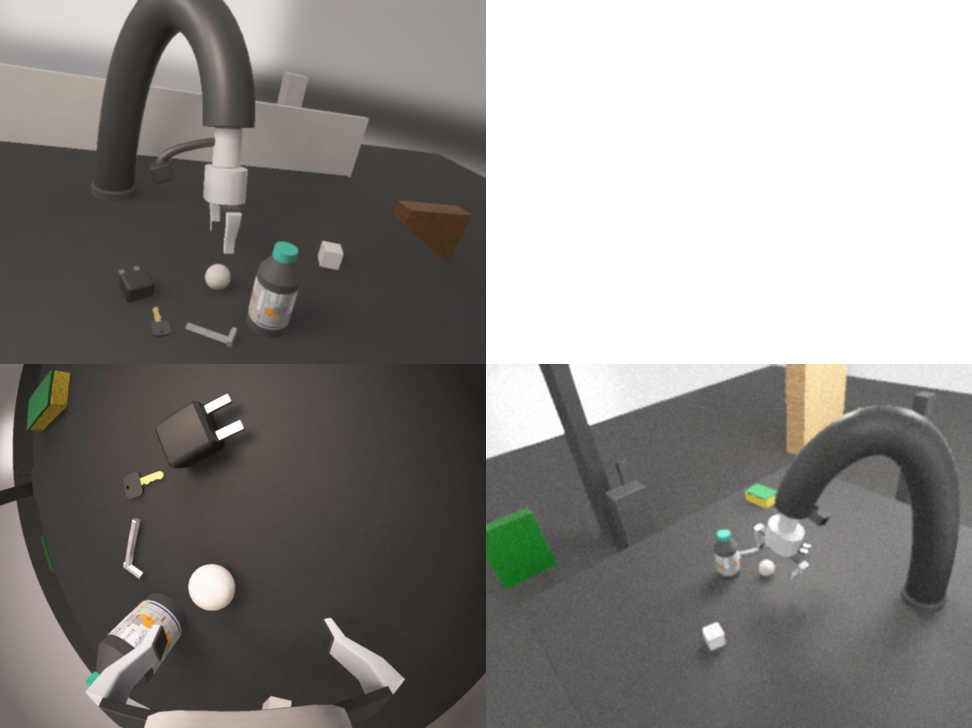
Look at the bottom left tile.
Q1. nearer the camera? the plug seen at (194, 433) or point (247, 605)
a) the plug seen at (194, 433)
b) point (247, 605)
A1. a

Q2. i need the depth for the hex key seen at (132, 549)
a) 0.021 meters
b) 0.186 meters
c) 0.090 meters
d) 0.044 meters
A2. b

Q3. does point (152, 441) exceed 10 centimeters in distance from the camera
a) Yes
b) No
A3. a

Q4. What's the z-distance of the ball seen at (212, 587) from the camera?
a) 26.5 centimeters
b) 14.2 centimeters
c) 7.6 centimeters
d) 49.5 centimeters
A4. b

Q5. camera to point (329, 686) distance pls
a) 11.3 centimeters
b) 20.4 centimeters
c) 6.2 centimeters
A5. b

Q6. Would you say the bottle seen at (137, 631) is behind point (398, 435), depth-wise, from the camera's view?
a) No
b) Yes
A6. b

